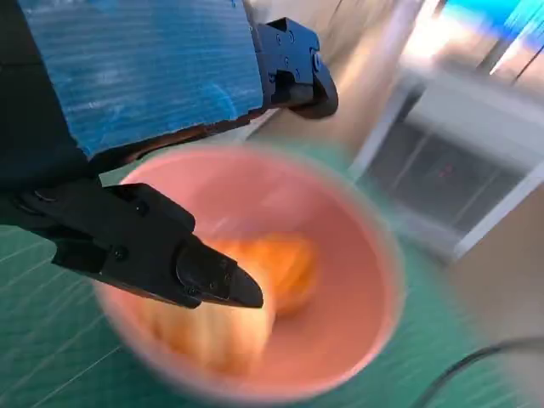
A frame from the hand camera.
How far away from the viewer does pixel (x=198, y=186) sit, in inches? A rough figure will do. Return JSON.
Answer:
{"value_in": 11}
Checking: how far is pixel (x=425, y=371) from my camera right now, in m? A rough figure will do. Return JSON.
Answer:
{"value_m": 0.31}
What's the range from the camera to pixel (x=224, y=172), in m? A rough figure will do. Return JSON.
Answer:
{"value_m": 0.29}
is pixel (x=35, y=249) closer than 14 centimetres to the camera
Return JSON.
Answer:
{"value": false}
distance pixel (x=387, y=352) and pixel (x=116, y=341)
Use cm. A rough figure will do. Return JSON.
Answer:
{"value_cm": 24}
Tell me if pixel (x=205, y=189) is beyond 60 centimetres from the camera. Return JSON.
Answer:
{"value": false}
